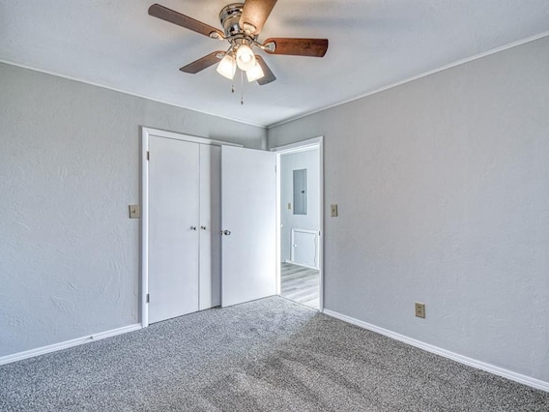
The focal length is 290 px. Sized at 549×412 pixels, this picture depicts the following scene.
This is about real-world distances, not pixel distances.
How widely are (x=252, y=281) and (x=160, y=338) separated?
4.20 feet

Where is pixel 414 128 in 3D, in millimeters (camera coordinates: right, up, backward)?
(1189, 662, -2482)

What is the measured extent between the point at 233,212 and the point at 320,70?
1.84 meters

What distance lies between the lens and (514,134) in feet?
6.47

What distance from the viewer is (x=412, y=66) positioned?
2.28 m

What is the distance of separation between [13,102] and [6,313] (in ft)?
5.26

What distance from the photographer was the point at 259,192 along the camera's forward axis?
146 inches

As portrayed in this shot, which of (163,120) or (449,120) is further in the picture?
(163,120)

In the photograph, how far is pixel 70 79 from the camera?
2459mm

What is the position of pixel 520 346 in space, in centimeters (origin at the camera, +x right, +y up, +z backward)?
(165, -94, -195)

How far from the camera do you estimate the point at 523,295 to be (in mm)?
1945

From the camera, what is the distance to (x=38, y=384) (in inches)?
77.1

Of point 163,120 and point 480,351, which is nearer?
point 480,351

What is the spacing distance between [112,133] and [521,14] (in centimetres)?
311

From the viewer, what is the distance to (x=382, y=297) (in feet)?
8.88

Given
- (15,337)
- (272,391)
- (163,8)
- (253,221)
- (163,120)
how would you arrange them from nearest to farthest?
1. (163,8)
2. (272,391)
3. (15,337)
4. (163,120)
5. (253,221)

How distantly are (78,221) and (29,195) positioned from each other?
390 millimetres

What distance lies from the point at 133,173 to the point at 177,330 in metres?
1.56

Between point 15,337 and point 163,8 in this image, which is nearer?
point 163,8

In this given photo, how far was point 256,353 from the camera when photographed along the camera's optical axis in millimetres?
2344

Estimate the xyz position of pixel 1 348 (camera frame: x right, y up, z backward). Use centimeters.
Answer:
(-204, -106, -218)

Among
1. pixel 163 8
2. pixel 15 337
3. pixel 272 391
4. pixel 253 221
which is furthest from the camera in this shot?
pixel 253 221

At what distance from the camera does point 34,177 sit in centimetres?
231
